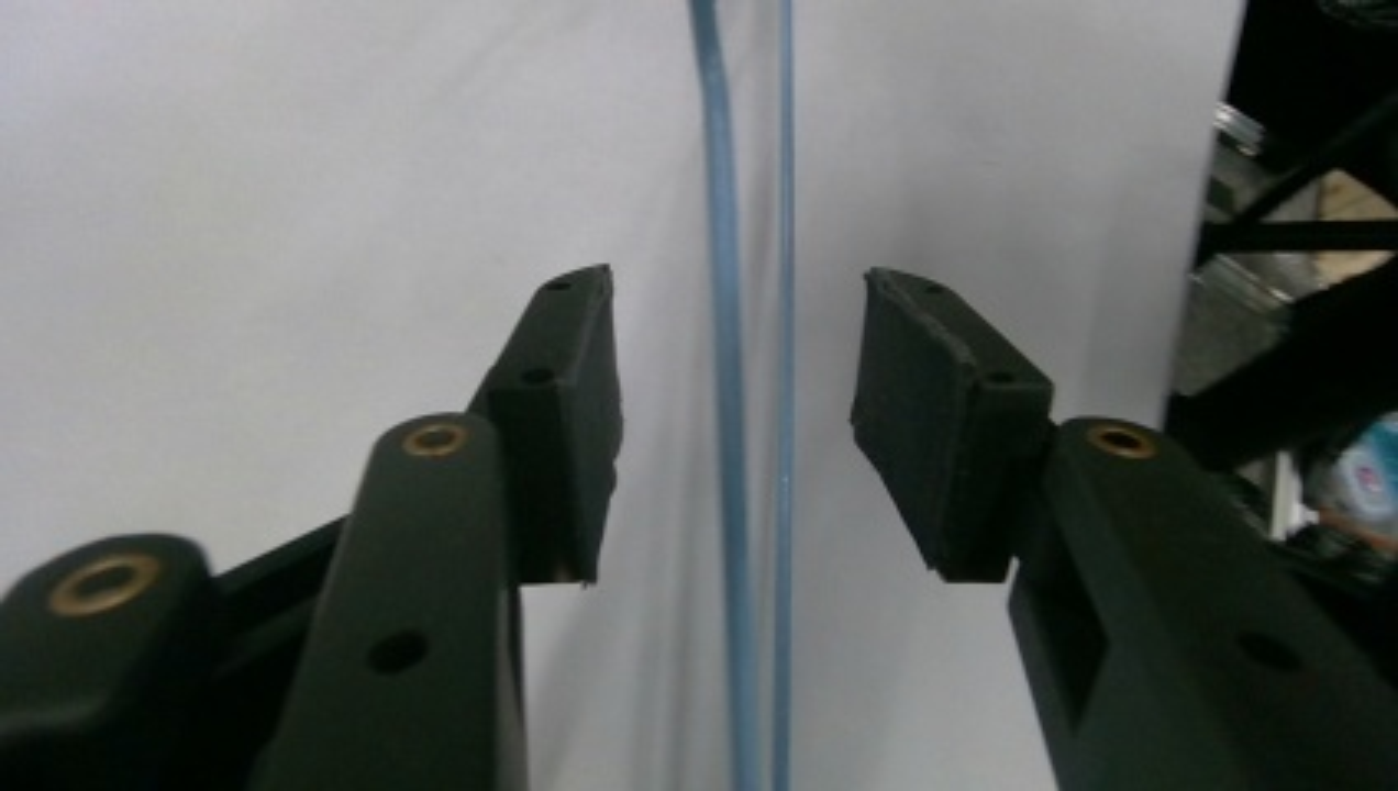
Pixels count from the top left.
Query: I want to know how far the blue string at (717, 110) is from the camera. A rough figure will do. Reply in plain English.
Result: Around 260 mm.
